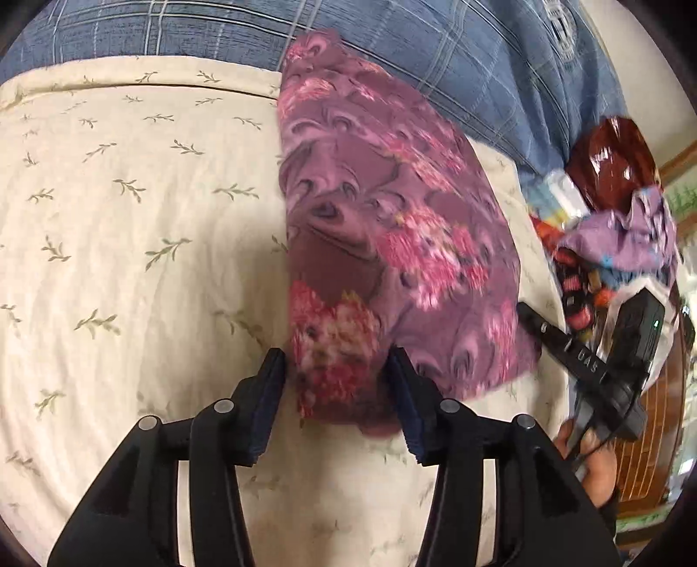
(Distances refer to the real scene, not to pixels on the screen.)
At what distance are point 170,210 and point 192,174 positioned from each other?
30mm

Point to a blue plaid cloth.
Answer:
(458, 52)

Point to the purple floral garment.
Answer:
(392, 210)

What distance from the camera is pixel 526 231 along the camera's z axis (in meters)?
0.312

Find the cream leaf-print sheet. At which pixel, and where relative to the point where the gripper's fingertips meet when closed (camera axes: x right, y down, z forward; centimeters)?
(131,218), offset (-10.5, -7.0, -2.7)

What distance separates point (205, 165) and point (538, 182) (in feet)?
1.724

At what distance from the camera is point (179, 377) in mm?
91

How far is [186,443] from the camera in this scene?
0.061 metres

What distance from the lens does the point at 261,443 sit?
7.0 centimetres

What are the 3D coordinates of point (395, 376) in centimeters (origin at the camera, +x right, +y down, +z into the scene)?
(2.3, 3.5, 10.0)

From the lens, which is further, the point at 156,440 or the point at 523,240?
the point at 523,240

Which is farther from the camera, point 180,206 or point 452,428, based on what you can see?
point 180,206

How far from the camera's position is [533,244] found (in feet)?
1.016

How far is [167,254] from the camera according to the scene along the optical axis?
0.349ft

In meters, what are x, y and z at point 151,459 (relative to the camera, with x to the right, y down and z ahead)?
(-0.051, 0.047, 0.049)

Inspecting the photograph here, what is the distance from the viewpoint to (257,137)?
6.60 inches

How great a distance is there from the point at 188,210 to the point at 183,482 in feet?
0.420

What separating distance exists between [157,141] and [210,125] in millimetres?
42

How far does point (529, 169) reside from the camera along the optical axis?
35.8 centimetres

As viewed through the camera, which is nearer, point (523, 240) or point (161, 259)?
point (161, 259)
